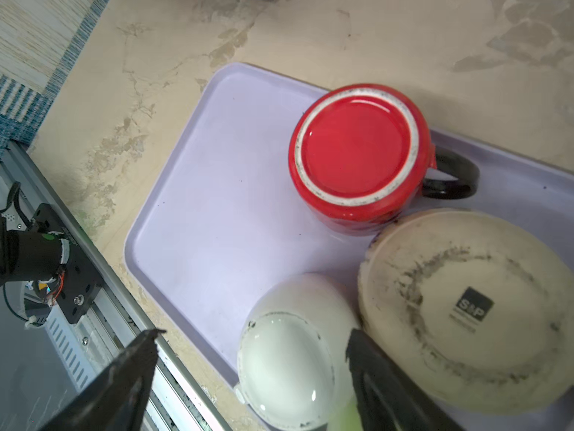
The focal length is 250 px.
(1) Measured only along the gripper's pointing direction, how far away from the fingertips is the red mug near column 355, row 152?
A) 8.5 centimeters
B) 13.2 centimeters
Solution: A) 8.5 centimeters
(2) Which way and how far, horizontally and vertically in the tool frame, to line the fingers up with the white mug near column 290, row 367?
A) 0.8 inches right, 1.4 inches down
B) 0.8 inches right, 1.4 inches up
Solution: A) 0.8 inches right, 1.4 inches down
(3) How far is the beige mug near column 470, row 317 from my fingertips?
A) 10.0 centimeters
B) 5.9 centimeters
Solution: A) 10.0 centimeters
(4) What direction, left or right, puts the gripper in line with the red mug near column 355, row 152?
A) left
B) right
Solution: B) right
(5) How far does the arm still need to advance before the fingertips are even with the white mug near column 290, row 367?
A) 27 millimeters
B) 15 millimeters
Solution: B) 15 millimeters
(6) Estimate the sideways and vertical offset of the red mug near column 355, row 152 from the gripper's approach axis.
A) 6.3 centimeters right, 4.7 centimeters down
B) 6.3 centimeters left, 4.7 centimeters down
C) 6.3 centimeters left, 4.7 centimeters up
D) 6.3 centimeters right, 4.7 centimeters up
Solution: D) 6.3 centimeters right, 4.7 centimeters up
